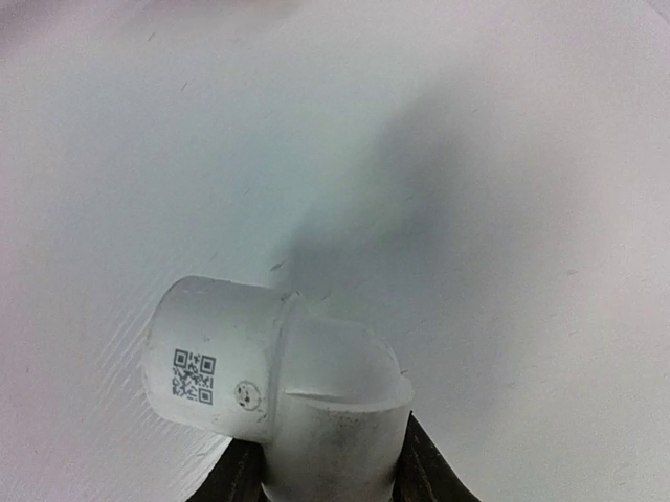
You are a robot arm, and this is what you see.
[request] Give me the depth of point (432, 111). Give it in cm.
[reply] Its depth is about 16.5 cm.
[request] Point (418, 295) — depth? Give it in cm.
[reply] 15.0 cm or so.
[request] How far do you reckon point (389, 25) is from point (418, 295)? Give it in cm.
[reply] It's about 14.9 cm.
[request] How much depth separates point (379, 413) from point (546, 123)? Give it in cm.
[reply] About 10.2 cm.
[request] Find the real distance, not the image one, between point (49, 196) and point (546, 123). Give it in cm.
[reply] That's roughly 28.1 cm.
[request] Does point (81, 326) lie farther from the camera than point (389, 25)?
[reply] No.
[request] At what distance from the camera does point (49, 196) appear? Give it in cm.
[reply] 16.2 cm from the camera.
